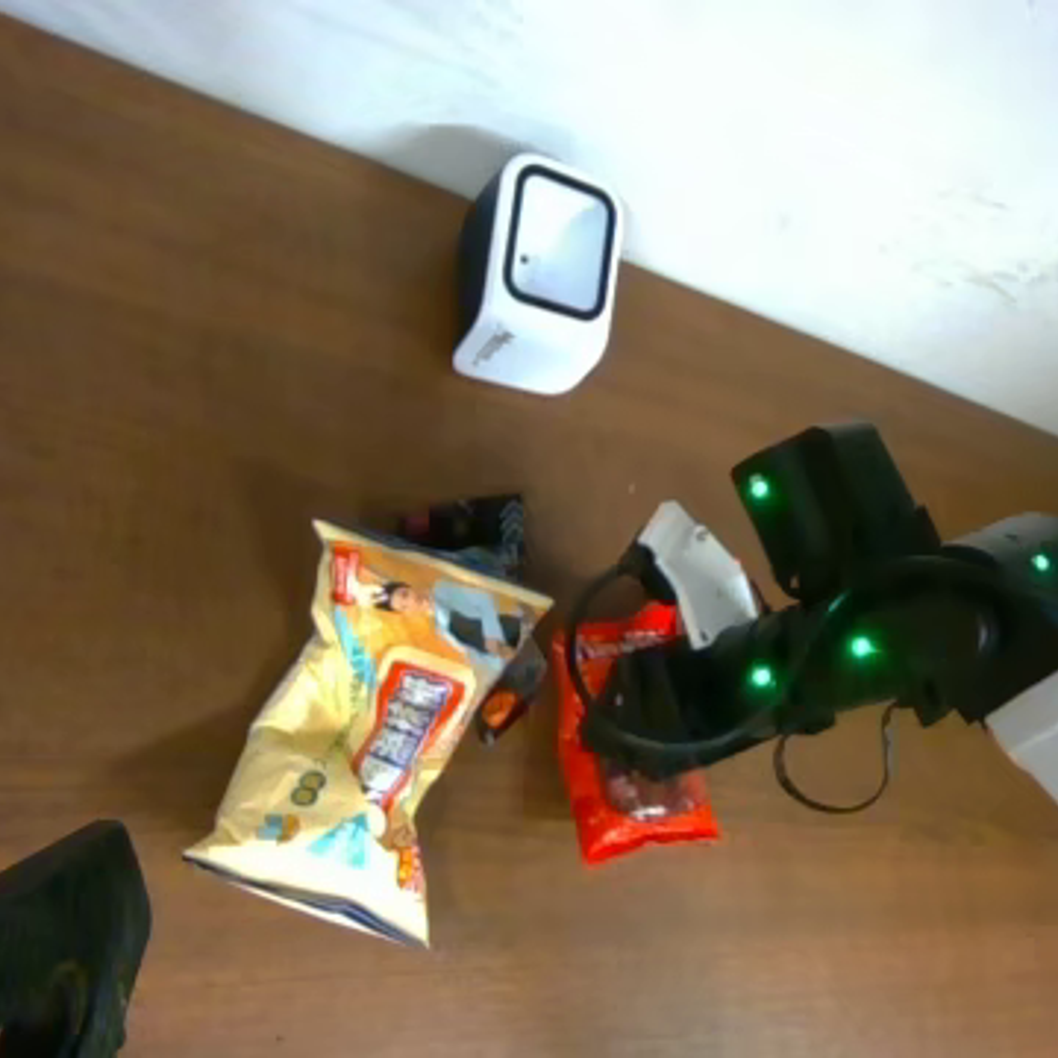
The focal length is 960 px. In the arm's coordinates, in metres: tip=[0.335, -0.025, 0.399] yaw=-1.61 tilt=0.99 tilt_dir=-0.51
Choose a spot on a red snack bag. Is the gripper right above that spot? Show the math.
Red snack bag: pixel (633, 809)
Going straight down, the gripper lands at: (79, 900)
Error right in the picture ≈ 0.259 m
Error up in the picture ≈ 0.052 m
Picture right, in the arm's axes = (cos(yaw), sin(yaw)) = (cos(-1.61), sin(-1.61)) = (-0.039, -0.999)
Picture up, in the arm's axes = (-sin(yaw), cos(yaw)) = (0.999, -0.039)
Move = error right × picture right + error up × picture up = 0.259 × (-0.039, -0.999) + 0.052 × (0.999, -0.039) = (0.042, -0.261) m
New position = tip + move = (0.335, -0.025) + (0.042, -0.261) = (0.377, -0.286) m
Length of the move = √(0.042² + (-0.261)²) = 0.264 m
Lined up (within 0.02 m)? 0.264 ≥ 0.02, so no
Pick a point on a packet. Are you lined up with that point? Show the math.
Packet: pixel (424, 621)
Going straight down, the gripper lands at: (79, 900)
Error right in the picture ≈ 0.120 m
Error up in the picture ≈ 0.131 m
Picture right, in the arm's axes = (cos(yaw), sin(yaw)) = (cos(-1.61), sin(-1.61)) = (-0.039, -0.999)
Picture up, in the arm's axes = (-sin(yaw), cos(yaw)) = (0.999, -0.039)
Move = error right × picture right + error up × picture up = 0.120 × (-0.039, -0.999) + 0.131 × (0.999, -0.039) = (0.126, -0.125) m
New position = tip + move = (0.335, -0.025) + (0.126, -0.125) = (0.461, -0.150) m
Length of the move = √(0.126² + (-0.125)²) = 0.177 m
Lined up (within 0.02 m)? 0.177 ≥ 0.02, so no
